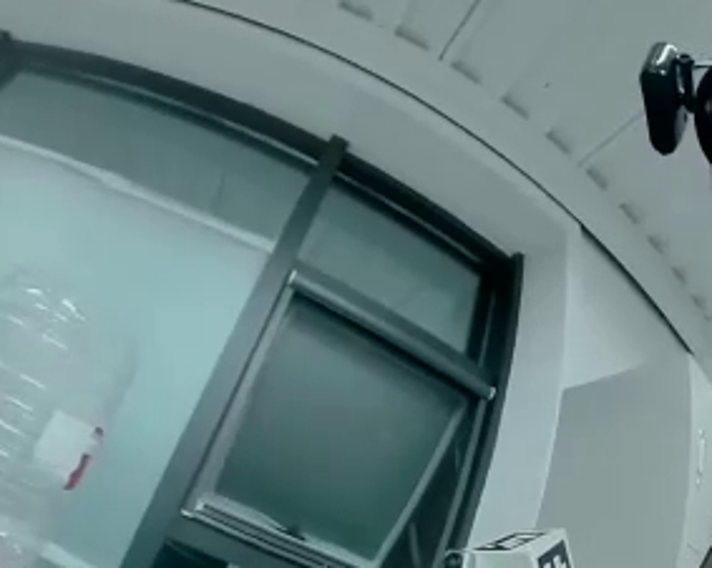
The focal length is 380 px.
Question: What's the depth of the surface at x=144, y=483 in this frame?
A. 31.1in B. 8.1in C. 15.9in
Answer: A.

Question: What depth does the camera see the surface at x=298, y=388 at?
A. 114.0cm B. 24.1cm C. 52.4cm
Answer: A.

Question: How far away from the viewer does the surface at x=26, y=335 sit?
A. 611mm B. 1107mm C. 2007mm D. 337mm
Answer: D.

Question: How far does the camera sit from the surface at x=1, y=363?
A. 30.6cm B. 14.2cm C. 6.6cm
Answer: A.

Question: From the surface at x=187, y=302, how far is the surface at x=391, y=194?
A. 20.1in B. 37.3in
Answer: B.

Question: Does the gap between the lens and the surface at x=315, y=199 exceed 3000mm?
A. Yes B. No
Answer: B.

